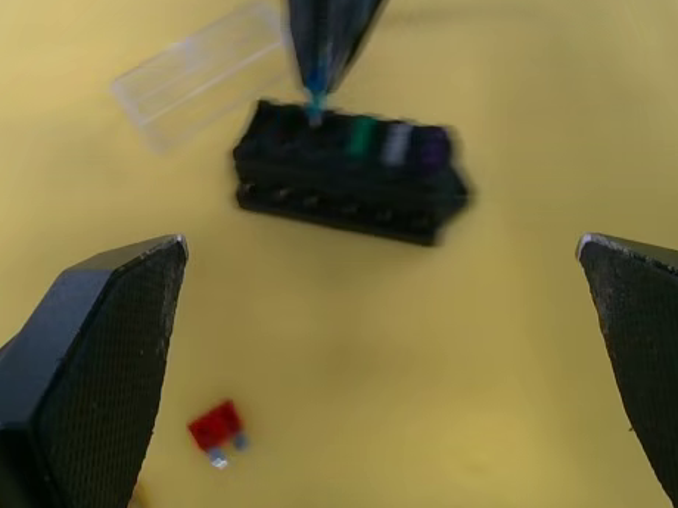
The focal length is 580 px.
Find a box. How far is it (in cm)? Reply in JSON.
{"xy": [351, 171], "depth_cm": 22.5}
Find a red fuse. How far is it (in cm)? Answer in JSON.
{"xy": [218, 427], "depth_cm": 21.4}
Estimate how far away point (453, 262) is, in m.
0.240
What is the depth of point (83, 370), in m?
0.064
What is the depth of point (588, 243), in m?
0.099
